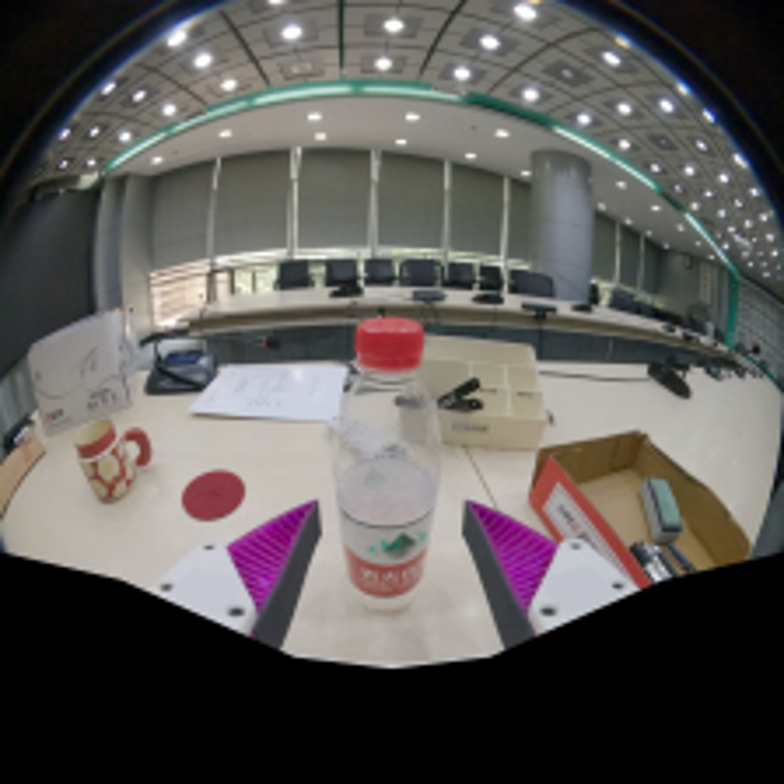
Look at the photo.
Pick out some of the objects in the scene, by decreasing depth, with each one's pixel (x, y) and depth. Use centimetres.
- black office chair: [491, 278]; 548.4 cm
- black office chair: [460, 274]; 495.8 cm
- black office chair: [414, 271]; 466.9 cm
- black office chair: [376, 271]; 457.8 cm
- black office chair: [337, 271]; 444.8 cm
- black office chair: [292, 274]; 425.7 cm
- black office chair: [537, 285]; 295.1 cm
- black office chair: [624, 302]; 295.1 cm
- white paper sheet: [239, 390]; 56.3 cm
- beige compartment organizer: [512, 414]; 45.0 cm
- black clip: [460, 400]; 39.7 cm
- red round coaster: [218, 495]; 31.7 cm
- plastic water bottle: [386, 446]; 14.4 cm

